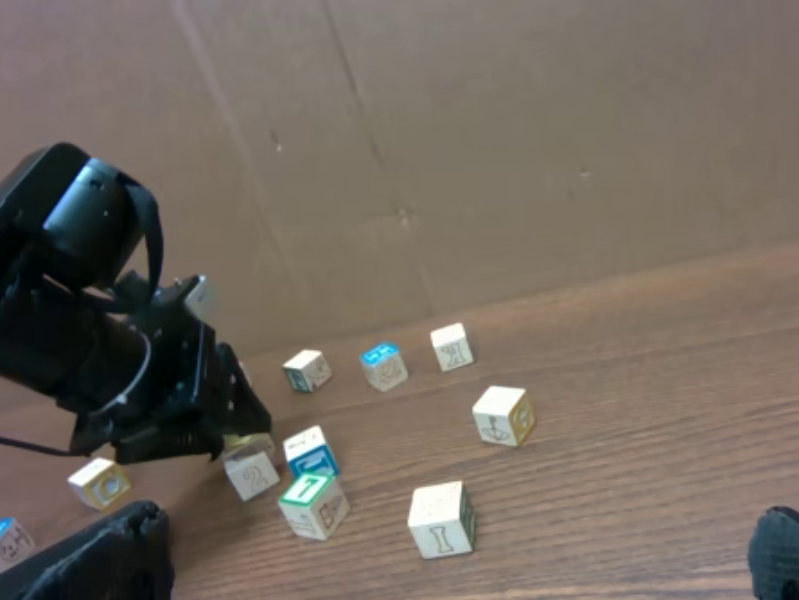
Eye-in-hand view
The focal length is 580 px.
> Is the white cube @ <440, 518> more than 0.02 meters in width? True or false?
true
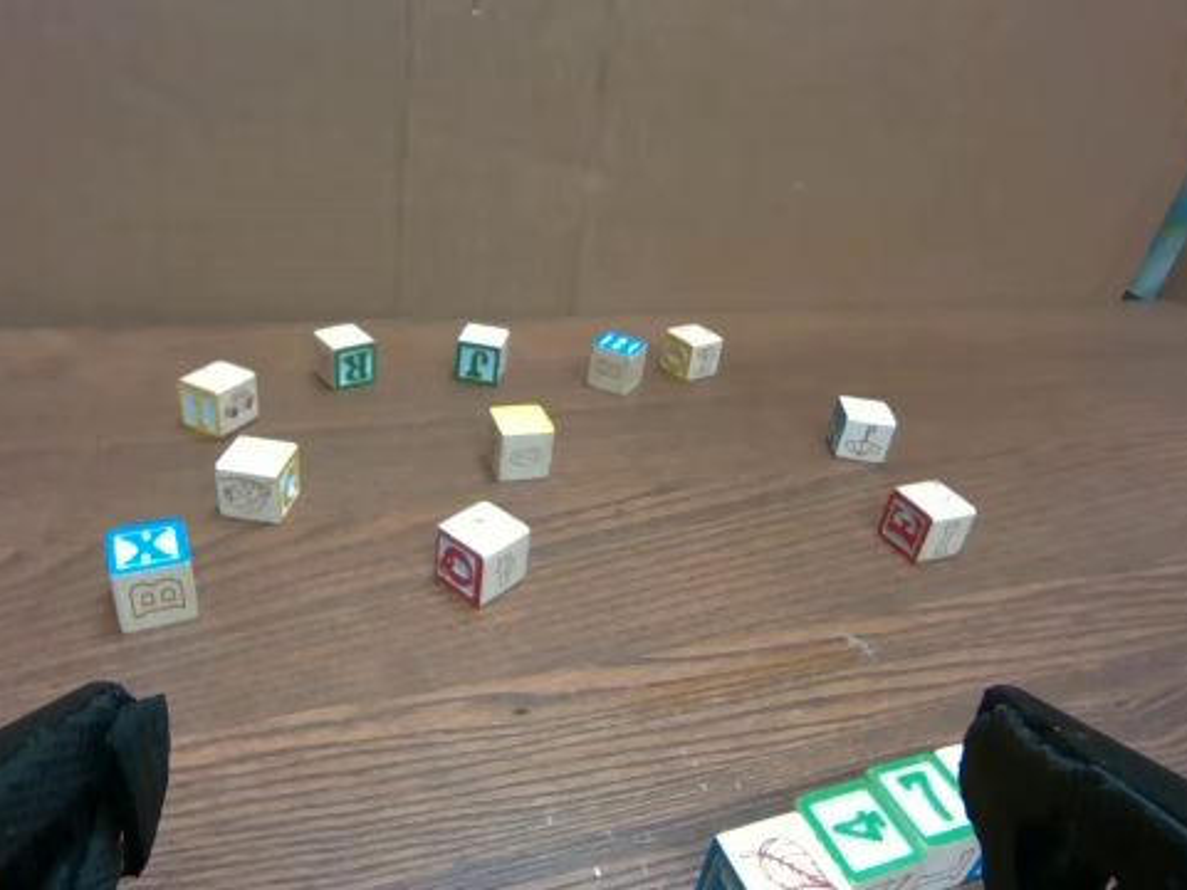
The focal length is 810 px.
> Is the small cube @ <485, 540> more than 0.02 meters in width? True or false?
true
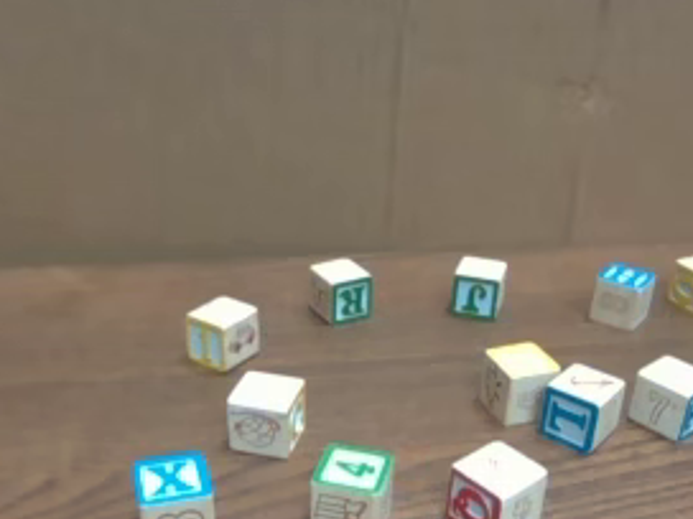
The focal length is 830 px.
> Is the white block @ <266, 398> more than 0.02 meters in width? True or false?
true
